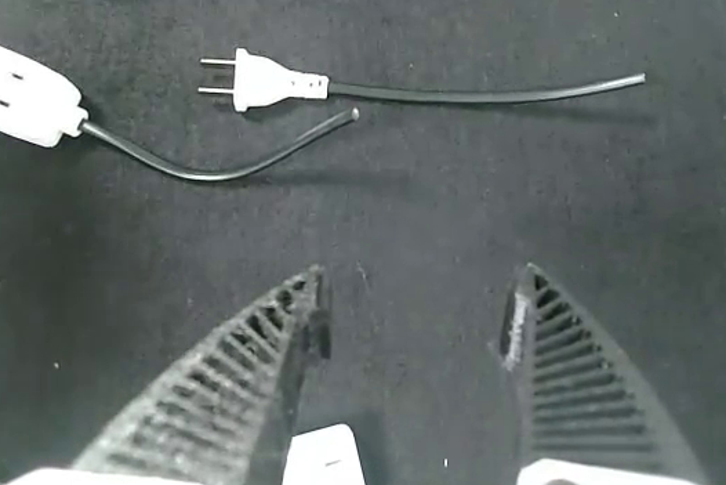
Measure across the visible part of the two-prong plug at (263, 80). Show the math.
Real size ≈ 2.0 cm
Edges: (254, 107), (270, 60)
Size in the image = √((270 - 254)² + (107 - 60)²) = 50 px
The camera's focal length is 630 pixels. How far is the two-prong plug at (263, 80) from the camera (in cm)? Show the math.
Distance from the camera = focal length · real size / size in the image = 630 · 2.0 / 50 = 25.2 cm
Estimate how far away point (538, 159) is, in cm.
26.1
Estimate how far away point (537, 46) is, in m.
0.270
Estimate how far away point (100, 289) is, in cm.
24.7
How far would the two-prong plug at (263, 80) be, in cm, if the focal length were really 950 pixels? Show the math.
Distance from the camera = focal length · real size / size in the image = 950 · 2.0 / 50 = 38.0 cm
